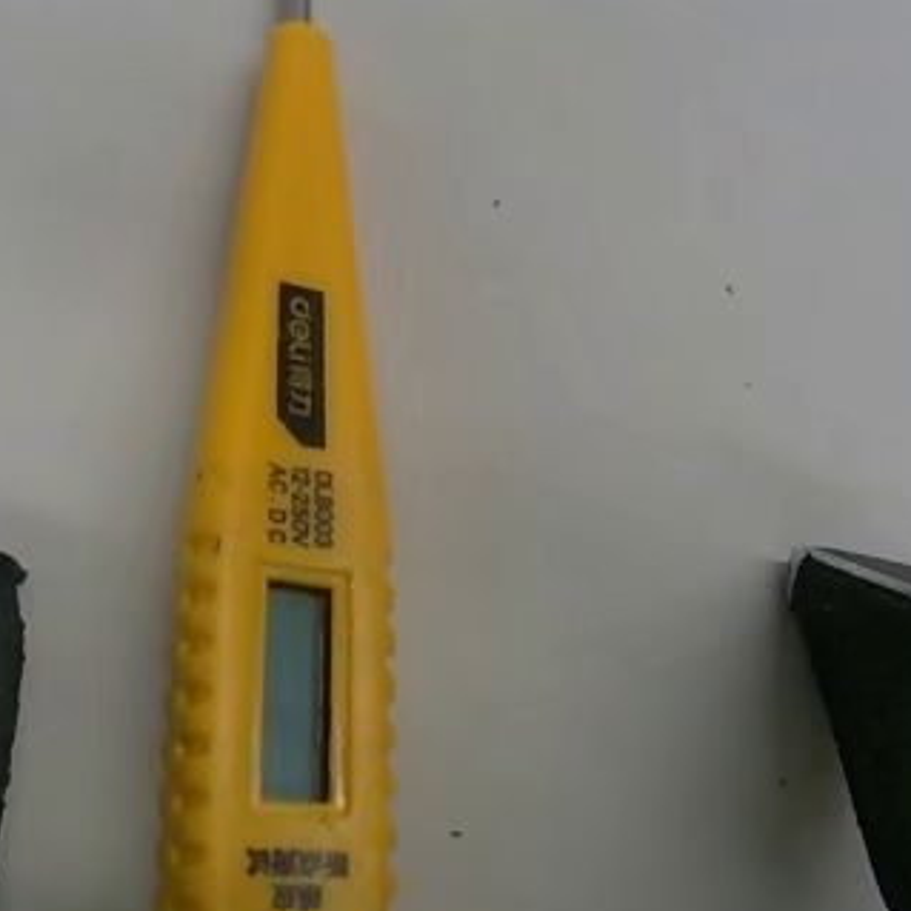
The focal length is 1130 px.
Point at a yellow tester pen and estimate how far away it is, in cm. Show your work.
Location: (287, 632)
Edge pixels: (181, 574), (386, 574)
Size in the image = 386 - 181 = 205 px
Actual size ≈ 1.6 cm
Distance = focal length · actual size / size in the image = 1130 · 1.6 / 205 = 8.8 cm
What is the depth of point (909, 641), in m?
0.082
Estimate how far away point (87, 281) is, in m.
0.111
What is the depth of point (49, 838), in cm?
9.7
